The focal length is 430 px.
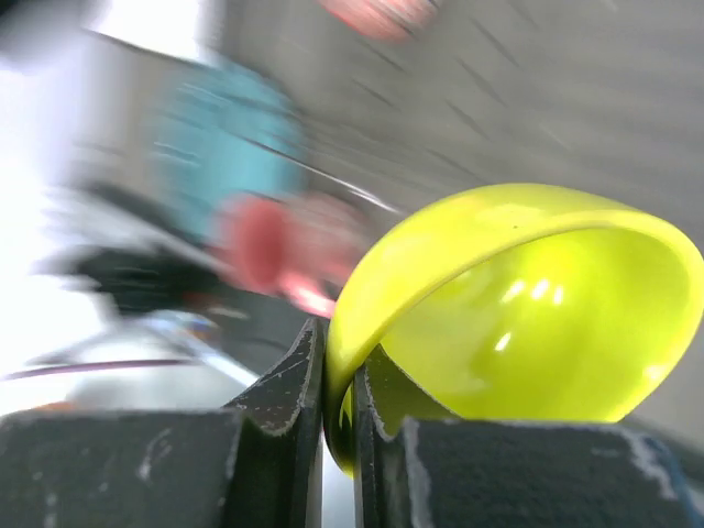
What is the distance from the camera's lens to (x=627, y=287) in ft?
0.467

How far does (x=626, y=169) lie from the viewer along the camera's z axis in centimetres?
32.6

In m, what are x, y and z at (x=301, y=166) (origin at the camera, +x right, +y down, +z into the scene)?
(-0.053, -0.108, 0.462)

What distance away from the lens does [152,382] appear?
0.624 m

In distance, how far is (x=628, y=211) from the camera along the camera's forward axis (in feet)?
0.314

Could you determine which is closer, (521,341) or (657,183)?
(521,341)

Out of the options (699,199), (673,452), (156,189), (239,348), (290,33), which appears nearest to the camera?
(699,199)

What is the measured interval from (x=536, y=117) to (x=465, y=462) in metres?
0.375

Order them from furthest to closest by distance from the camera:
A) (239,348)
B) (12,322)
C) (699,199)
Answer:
(239,348), (12,322), (699,199)

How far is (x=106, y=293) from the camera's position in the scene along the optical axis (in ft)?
1.448

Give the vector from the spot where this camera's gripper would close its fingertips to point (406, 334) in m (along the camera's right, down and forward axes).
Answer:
(0.024, 0.005, 0.015)

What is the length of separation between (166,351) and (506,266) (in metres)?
0.542

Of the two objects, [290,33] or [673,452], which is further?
[290,33]

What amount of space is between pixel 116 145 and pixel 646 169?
63.1cm

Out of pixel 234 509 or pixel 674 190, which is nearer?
pixel 234 509

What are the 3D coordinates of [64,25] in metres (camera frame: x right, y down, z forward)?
(-0.409, -0.344, 0.607)

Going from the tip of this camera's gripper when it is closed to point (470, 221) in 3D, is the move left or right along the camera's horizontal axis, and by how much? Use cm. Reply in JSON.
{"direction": "right", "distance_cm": 3.1}

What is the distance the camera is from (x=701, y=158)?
30.4 centimetres

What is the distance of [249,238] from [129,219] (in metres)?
0.343

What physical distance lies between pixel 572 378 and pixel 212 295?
0.461 metres

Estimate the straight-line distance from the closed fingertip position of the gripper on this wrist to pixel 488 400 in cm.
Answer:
6.7

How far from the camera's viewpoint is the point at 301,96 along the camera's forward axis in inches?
17.77

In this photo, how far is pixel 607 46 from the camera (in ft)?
1.056

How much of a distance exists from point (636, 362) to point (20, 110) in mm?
773

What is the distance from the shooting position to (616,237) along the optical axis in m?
0.129

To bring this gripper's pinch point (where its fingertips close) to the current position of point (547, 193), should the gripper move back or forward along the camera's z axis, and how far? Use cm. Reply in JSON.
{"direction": "back", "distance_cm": 4.5}

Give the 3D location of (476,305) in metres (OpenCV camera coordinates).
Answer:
(0.049, 0.015, 0.170)
